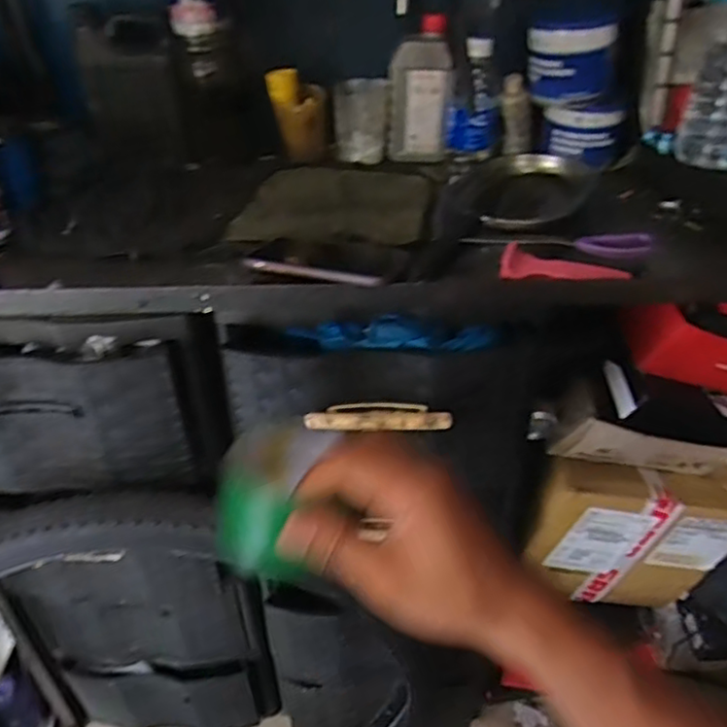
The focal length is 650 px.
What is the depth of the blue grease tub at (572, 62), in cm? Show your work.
Opposite edges: (580, 13), (580, 102)
True span ≈ 11.0 cm
Apparent span = 102 - 13 = 89 px
Depth = focal length · true span / apparent span = 650 · 11.0 / 89 = 80.3 cm
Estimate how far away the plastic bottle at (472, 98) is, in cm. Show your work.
Opposite edges: (477, 36), (470, 158)
True span ≈ 15.7 cm
Apparent span = √((477 - 470)² + (158 - 36)²) = 122 px
Depth = focal length · true span / apparent span = 650 · 15.7 / 122 = 83.6 cm
